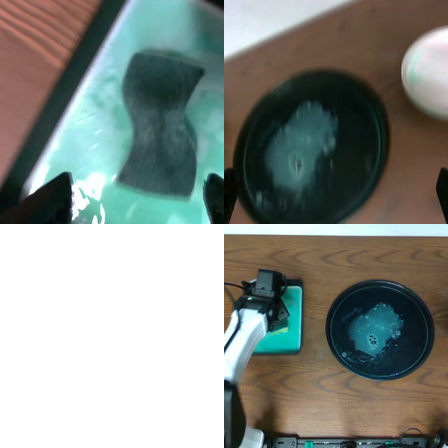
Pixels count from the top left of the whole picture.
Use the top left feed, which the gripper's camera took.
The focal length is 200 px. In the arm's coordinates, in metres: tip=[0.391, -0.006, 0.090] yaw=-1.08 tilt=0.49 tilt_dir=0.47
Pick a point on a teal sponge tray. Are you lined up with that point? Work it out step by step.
Teal sponge tray: pixel (94, 93)
Spot straight below the gripper: (136, 157)
Gap right in the picture ≈ -0.041 m
Gap up in the picture ≈ 0.055 m
Picture right, in the arm's axes = (cos(yaw), sin(yaw)) = (cos(-1.08), sin(-1.08)) = (0.471, -0.882)
Picture up, in the arm's axes = (-sin(yaw), cos(yaw)) = (0.882, 0.471)
Move = gap right × picture right + gap up × picture up = -0.041 × (0.471, -0.882) + 0.055 × (0.882, 0.471) = (0.029, 0.062) m
Goal = tip + move = (0.391, -0.006) + (0.029, 0.062) = (0.420, 0.056) m
Distance to move = √(0.029² + 0.062²) = 0.068 m
Lined up (within 0.02 m)? 0.068 ≥ 0.02, so no
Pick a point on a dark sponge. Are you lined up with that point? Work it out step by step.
Dark sponge: pixel (163, 140)
Spot straight below the gripper: (136, 157)
Gap right in the picture ≈ 0.021 m
Gap up in the picture ≈ 0.014 m
Picture right, in the arm's axes = (cos(yaw), sin(yaw)) = (cos(-1.08), sin(-1.08)) = (0.471, -0.882)
Picture up, in the arm's axes = (-sin(yaw), cos(yaw)) = (0.882, 0.471)
Move = gap right × picture right + gap up × picture up = 0.021 × (0.471, -0.882) + 0.014 × (0.882, 0.471) = (0.022, -0.012) m
Goal = tip + move = (0.391, -0.006) + (0.022, -0.012) = (0.413, -0.018) m
Distance to move = √(0.022² + (-0.012)²) = 0.025 m
Lined up (within 0.02 m)? 0.025 ≥ 0.02, so no
